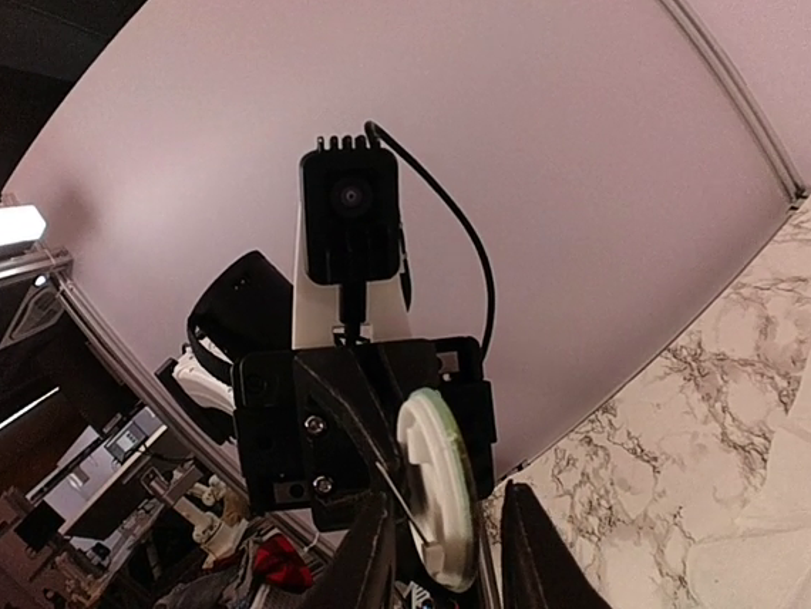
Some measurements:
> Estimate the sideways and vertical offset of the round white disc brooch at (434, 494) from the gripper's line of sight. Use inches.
Slide 0.1 inches to the left and 0.4 inches up.
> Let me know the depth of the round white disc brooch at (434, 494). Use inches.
3.4 inches from the camera.
